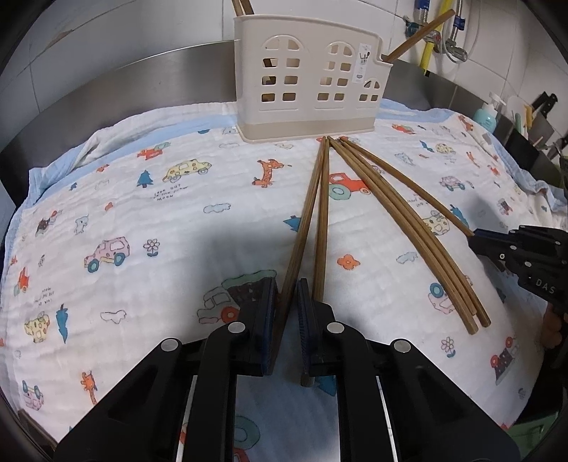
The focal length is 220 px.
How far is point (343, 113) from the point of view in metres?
0.234

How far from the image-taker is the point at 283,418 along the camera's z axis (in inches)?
3.18

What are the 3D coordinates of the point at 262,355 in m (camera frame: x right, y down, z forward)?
(-0.009, 0.046, 0.070)

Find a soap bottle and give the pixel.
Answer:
(486, 116)

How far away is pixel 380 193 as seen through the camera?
183 millimetres

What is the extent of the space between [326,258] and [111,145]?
0.306 m

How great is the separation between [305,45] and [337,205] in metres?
0.157

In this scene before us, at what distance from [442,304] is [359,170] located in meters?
0.144

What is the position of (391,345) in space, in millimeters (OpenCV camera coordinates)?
(38, 42, 66)

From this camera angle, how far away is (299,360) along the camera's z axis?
102mm

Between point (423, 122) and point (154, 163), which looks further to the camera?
point (423, 122)

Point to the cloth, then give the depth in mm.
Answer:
(141, 213), 156 mm

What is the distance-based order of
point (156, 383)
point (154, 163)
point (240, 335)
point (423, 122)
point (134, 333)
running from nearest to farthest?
point (156, 383)
point (240, 335)
point (134, 333)
point (154, 163)
point (423, 122)

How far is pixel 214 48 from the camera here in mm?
206

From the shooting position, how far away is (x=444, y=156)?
0.263m

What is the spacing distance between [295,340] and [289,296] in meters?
0.026

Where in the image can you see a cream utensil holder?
[305, 82]

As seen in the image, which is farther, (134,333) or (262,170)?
(262,170)

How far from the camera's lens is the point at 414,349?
6.1cm

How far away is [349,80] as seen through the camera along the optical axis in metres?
0.198
